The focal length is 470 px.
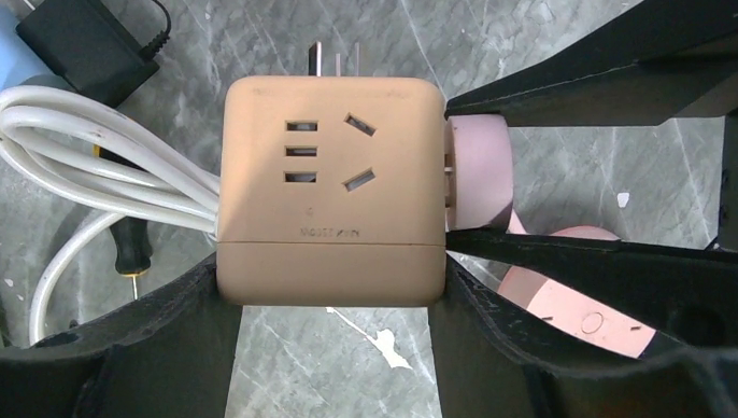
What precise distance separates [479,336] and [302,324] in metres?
0.219

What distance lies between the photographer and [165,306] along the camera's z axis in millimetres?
93

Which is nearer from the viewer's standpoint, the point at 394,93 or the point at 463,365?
the point at 463,365

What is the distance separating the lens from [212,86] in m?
0.246

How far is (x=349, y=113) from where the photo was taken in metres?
0.115

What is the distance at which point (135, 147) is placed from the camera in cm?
15.9

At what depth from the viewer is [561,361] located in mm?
67

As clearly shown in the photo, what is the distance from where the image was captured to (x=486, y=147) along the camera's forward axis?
0.407 feet

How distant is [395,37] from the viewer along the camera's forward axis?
0.254 m

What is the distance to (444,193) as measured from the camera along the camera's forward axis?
0.389 feet

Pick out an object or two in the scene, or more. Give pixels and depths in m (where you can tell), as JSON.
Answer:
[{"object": "white cable", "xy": [86, 166]}, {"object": "tan socket cube", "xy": [330, 193], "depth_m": 0.112}]

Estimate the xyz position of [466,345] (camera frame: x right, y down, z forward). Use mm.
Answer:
(19, 26, 90)

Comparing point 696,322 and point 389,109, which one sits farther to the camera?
point 389,109

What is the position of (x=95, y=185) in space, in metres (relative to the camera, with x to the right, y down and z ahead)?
(-0.110, -0.009, 0.183)

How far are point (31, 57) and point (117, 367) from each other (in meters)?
0.202

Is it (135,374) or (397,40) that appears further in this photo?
(397,40)

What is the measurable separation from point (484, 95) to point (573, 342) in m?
0.079

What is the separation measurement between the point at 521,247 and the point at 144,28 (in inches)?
8.60
